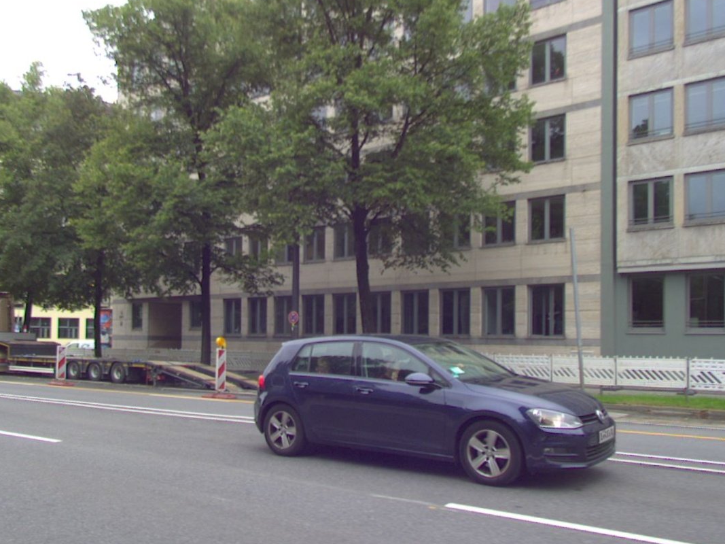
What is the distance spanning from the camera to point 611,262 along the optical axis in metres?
25.4

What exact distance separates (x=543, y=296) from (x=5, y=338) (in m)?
24.8

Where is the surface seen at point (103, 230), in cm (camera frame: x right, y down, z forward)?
(-1023, -160, 2613)

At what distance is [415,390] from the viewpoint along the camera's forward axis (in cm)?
729

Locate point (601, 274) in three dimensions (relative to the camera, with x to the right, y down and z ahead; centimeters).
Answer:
(861, 12, 2554)

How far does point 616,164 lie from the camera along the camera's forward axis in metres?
25.9

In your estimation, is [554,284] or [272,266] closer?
[554,284]

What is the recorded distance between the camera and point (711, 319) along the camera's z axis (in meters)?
29.1

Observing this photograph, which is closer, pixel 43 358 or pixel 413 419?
pixel 413 419

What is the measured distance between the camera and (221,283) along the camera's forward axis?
3751cm

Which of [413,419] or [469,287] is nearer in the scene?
[413,419]

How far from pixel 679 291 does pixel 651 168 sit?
425cm

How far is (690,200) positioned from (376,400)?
2036 centimetres

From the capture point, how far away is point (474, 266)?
28.5 m

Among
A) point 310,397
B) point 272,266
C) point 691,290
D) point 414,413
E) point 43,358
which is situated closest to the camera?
point 414,413

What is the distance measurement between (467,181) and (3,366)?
20.8 m

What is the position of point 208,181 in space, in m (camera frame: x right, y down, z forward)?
(-5.58, -3.16, 24.26)

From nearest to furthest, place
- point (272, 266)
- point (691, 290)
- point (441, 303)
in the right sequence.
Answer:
1. point (691, 290)
2. point (441, 303)
3. point (272, 266)

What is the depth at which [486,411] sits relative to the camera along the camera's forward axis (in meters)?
7.31

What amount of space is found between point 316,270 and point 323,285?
876 millimetres

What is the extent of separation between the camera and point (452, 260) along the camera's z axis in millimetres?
25267

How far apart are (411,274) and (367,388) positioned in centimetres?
2301

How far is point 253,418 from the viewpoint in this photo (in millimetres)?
8146
